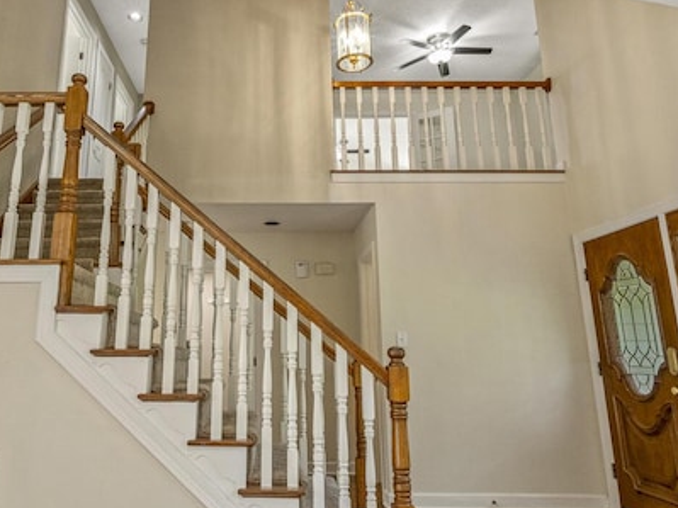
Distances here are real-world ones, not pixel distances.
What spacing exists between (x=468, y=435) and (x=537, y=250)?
1.62 meters

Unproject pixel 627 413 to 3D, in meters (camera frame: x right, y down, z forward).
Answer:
(1.99, 1.11, 4.29)

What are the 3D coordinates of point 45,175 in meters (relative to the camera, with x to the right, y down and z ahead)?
(-1.42, -0.38, 2.44)

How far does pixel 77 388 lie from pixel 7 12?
320 cm

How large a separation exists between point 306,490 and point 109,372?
1106 millimetres

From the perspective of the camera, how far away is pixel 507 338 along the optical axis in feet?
15.5

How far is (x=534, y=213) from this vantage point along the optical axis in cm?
491

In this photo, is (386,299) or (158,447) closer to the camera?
(158,447)

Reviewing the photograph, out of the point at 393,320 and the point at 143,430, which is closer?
the point at 143,430

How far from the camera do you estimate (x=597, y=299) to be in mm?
4621

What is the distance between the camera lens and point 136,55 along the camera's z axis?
7.08 m

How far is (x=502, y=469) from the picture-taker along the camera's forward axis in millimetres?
4546

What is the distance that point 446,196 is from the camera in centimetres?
486

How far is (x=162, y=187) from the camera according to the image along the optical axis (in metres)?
2.53

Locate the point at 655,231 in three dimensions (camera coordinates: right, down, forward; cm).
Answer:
(203, -16, 391)

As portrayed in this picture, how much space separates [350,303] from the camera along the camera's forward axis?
5.75 m

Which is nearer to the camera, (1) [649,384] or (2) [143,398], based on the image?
(2) [143,398]

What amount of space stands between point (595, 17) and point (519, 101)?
0.95m

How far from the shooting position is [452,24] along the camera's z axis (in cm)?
661

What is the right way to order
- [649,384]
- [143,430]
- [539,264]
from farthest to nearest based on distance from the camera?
[539,264]
[649,384]
[143,430]

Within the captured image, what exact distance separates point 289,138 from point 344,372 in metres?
2.93

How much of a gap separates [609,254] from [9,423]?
4110 mm

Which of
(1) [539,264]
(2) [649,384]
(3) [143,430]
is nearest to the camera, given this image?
(3) [143,430]
